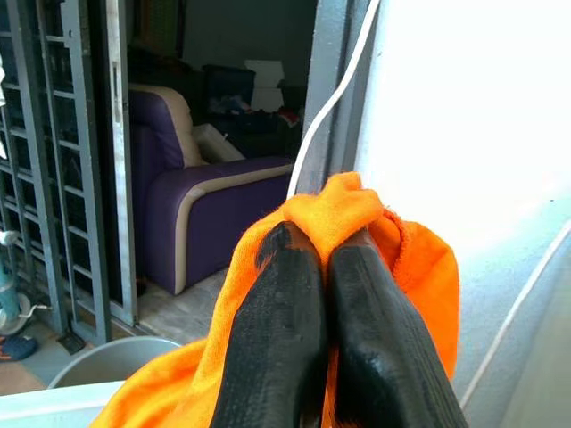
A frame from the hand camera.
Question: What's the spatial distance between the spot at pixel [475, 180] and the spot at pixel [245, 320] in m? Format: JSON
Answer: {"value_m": 0.578}

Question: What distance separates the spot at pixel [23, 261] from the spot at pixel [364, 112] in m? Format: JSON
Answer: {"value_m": 1.289}

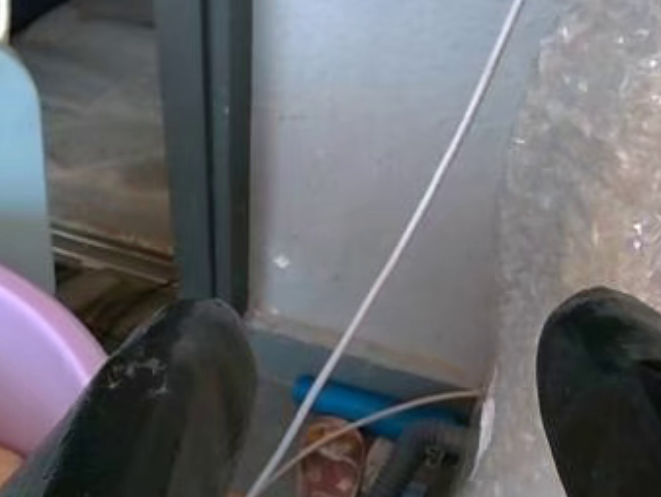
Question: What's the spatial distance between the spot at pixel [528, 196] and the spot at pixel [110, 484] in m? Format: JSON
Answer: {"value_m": 0.170}

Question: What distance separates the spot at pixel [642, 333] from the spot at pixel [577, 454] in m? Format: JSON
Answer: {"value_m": 0.017}

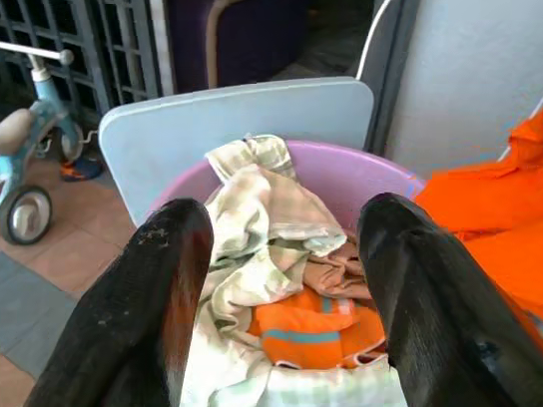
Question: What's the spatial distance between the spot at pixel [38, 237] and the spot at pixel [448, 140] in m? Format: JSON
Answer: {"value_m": 1.133}

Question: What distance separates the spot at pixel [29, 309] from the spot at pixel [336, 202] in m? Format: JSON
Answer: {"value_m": 0.860}

